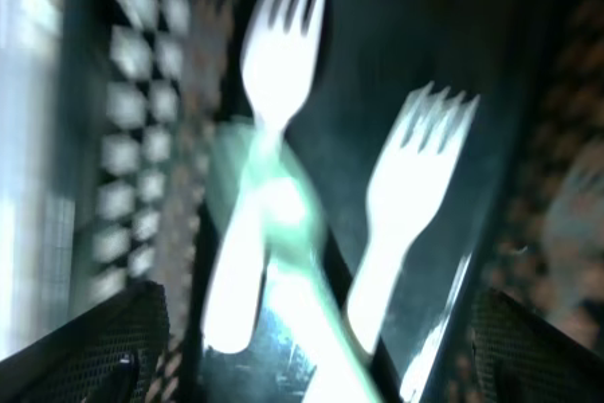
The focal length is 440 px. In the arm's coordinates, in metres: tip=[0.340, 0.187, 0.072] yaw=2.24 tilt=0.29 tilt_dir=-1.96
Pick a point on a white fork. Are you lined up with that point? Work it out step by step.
White fork: pixel (283, 35)
Where the gripper would land: (346, 213)
Gap right in the image: about -0.022 m
Gap up in the image: about 0.066 m
Image right, in the arm's axes = (cos(yaw), sin(yaw)) = (cos(2.24), sin(2.24)) = (-0.620, 0.784)
Image up, in the arm's axes = (-sin(yaw), cos(yaw)) = (-0.784, -0.620)
Move = gap right * image right + gap up * image up = -0.022 * (-0.620, 0.784) + 0.066 * (-0.784, -0.620) = (-0.038, -0.058) m
New position = tip + move = (0.340, 0.187) + (-0.038, -0.058) = (0.302, 0.129) m
Distance to move = sqrt((-0.038)^2 + (-0.058)^2) = 0.069 m
Lined up (within 0.02 m)? 0.069 >= 0.02, so no
